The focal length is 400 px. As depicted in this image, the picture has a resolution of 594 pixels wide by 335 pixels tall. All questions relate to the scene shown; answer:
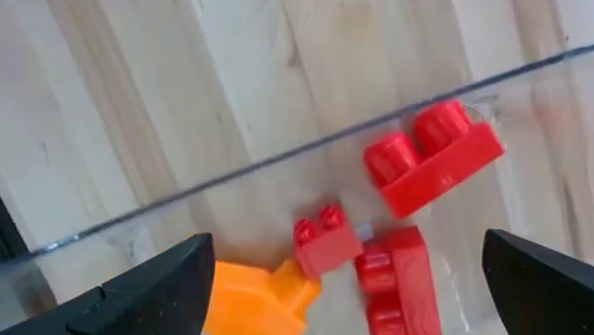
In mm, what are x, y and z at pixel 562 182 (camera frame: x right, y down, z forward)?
(160, 9, 232)

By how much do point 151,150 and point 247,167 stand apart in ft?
0.18

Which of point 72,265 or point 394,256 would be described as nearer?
point 394,256

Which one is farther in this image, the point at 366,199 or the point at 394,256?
the point at 366,199

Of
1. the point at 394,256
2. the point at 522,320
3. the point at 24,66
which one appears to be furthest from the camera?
the point at 24,66

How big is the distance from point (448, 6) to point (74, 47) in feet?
0.66

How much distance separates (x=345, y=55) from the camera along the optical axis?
0.22 m

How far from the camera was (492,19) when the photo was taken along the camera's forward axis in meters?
0.22

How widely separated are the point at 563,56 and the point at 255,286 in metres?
0.21

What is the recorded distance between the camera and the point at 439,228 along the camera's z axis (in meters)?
0.24

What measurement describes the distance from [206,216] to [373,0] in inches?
5.98

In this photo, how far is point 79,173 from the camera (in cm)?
23.3

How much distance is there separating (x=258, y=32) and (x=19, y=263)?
0.632 ft

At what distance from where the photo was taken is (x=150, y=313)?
0.239 ft

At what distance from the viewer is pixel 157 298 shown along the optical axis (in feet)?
0.25

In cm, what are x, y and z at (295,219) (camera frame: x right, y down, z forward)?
(0.0, 3.0, 23.6)

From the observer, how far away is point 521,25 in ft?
0.72

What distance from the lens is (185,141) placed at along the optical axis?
23.0cm

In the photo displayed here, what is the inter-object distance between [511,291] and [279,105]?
0.532 feet

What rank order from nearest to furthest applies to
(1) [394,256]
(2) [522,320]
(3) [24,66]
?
(2) [522,320], (1) [394,256], (3) [24,66]

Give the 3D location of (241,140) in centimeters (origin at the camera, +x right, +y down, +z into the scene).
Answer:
(-3.1, -1.5, 23.0)

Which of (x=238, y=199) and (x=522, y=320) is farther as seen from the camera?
(x=238, y=199)

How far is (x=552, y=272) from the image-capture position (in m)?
0.08
